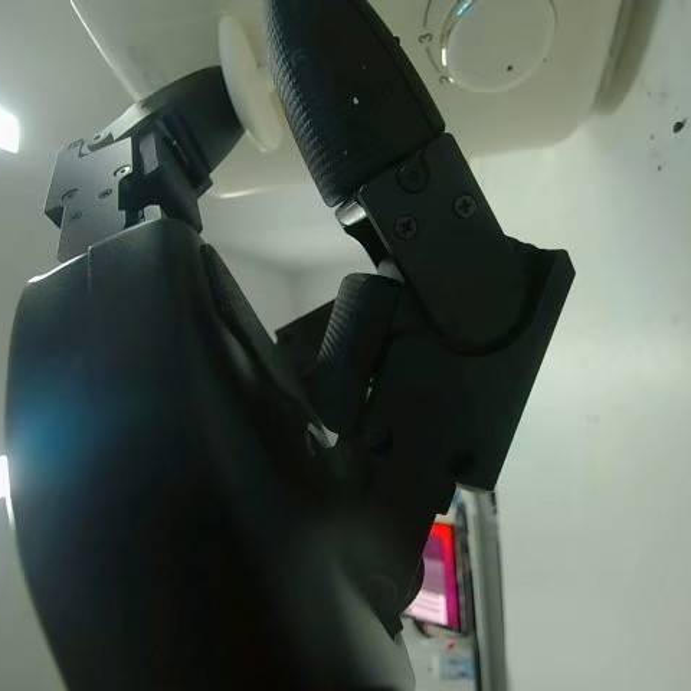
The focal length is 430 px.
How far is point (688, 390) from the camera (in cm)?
12.2
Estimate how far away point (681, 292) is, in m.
0.121
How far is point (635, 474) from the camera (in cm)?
16.2
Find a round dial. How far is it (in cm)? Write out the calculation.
Location: (504, 41)
Edges: (441, 46), (550, 46)
Span in pixels = 550 - 441 = 109 px
True span ≈ 2.9 cm
Depth = focal length * true span / span in pixels = 430 * 2.9 / 109 = 11.4 cm
